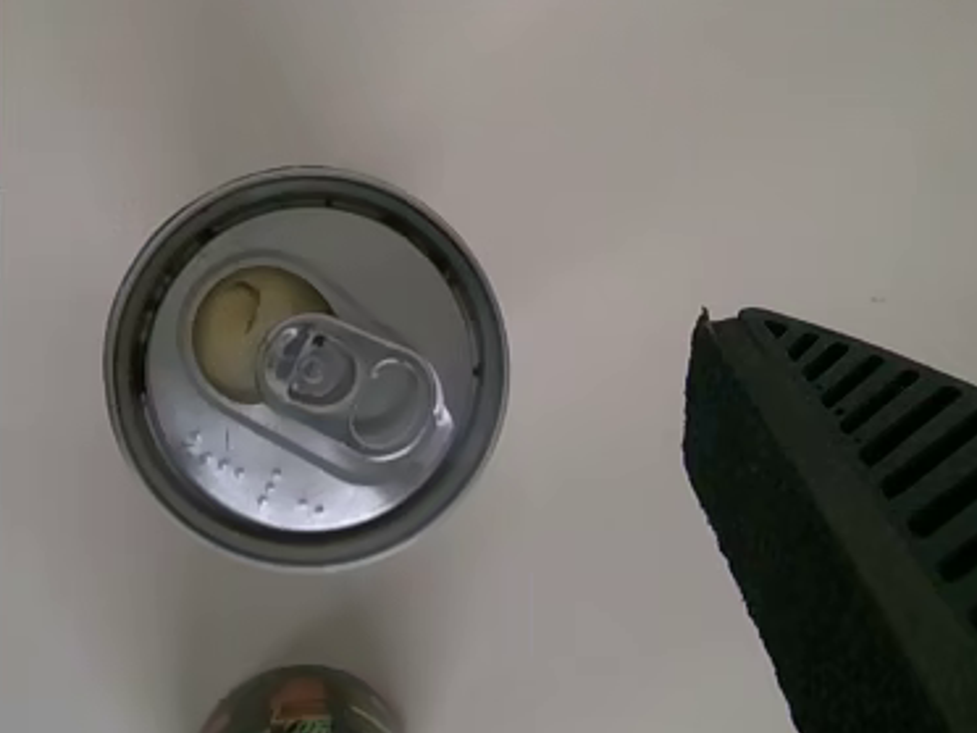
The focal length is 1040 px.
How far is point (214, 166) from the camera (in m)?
0.289
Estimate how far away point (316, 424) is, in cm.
14.1
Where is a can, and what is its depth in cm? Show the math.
Location: (305, 342)
Opposite edges: (106, 367), (505, 367)
Apparent span = 505 − 106 = 399 px
Actual span ≈ 5.5 cm
Distance = focal length × actual span ÷ apparent span = 1040 × 5.5 ÷ 399 = 14.3 cm
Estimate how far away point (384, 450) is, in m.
0.142
